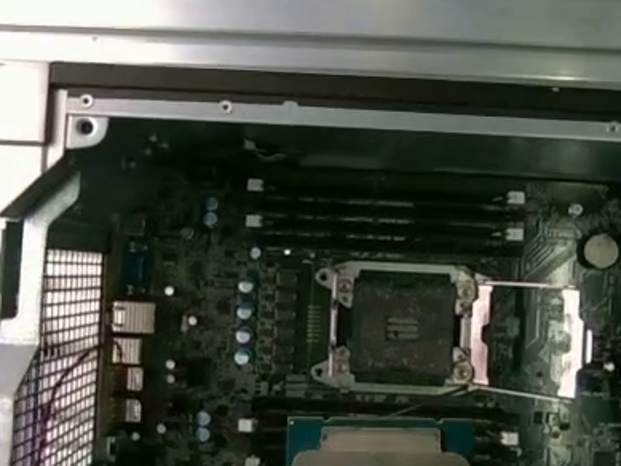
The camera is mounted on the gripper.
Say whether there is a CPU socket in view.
Yes, there is a CPU socket in view.

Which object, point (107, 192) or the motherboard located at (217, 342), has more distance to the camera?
the motherboard located at (217, 342)

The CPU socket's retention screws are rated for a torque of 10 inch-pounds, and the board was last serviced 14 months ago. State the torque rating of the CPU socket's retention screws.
The CPU socket's retention screws are rated for 10 inch-pounds.

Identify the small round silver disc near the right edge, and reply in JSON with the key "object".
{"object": "coin cell battery"}

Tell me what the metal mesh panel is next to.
The mesh panel is next to the row of ports along the left edge of the circuit board.

